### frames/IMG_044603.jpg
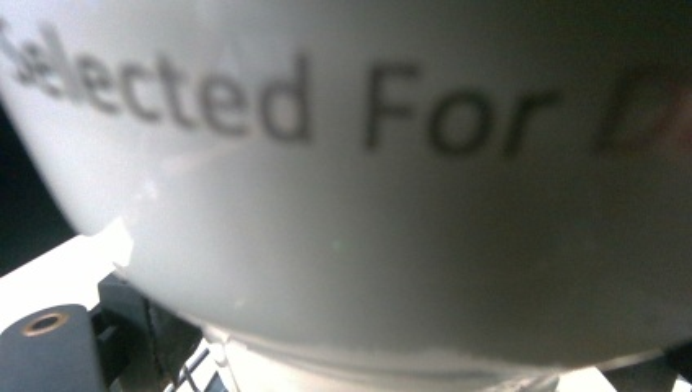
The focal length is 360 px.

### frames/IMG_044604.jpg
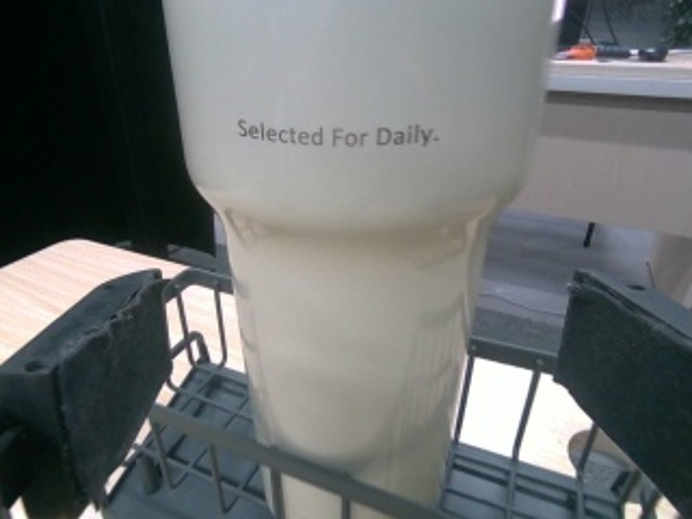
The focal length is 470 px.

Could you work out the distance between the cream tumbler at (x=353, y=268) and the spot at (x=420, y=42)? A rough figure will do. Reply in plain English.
distance from the cream tumbler at (x=353, y=268) to the spot at (x=420, y=42) is roughly 51 mm
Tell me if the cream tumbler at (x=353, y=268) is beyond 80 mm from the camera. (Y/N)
Y
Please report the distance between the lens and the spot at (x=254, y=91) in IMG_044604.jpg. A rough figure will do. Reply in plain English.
The camera sees the spot at (x=254, y=91) in IMG_044604.jpg at a depth of 91 mm.
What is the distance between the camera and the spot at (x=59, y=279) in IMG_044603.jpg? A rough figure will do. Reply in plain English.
The range from the camera to the spot at (x=59, y=279) in IMG_044603.jpg is 379 mm.
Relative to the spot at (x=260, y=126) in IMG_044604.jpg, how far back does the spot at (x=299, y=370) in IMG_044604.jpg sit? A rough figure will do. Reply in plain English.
The camera's distance to the spot at (x=299, y=370) in IMG_044604.jpg is greater than its distance to the spot at (x=260, y=126) in IMG_044604.jpg by 38 mm.
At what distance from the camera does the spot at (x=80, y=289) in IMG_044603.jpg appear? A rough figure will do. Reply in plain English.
The camera depth at the spot at (x=80, y=289) in IMG_044603.jpg is 366 mm.
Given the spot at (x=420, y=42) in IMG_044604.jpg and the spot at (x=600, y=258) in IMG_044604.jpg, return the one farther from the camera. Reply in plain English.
Given the spot at (x=420, y=42) in IMG_044604.jpg and the spot at (x=600, y=258) in IMG_044604.jpg, the farther one from the lens is the spot at (x=600, y=258) in IMG_044604.jpg.
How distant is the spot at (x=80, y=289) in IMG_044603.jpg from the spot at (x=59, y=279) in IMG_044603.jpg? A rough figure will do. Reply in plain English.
The direct distance between the spot at (x=59, y=279) in IMG_044603.jpg and the spot at (x=80, y=289) in IMG_044603.jpg works out to 35 mm.
